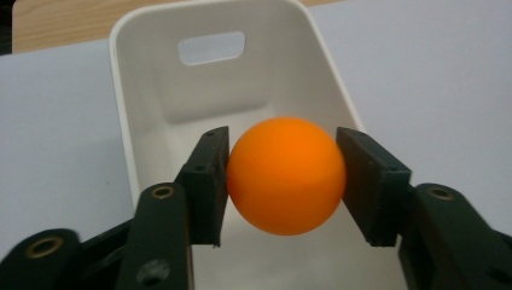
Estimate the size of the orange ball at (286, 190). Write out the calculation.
Physical span ≈ 4.1 cm
Edges: (286, 116), (286, 235)
Span in pixels = 235 - 116 = 119 px
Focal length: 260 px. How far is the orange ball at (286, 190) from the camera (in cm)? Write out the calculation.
Distance = focal length * physical span / span in pixels = 260 * 4.1 / 119 = 9.0 cm
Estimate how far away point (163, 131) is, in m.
0.201
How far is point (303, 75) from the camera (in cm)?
15.5
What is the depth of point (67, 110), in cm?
21.9
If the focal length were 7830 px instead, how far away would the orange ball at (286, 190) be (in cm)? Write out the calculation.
Distance = focal length * physical span / span in pixels = 7830 * 4.1 / 119 = 269.8 cm
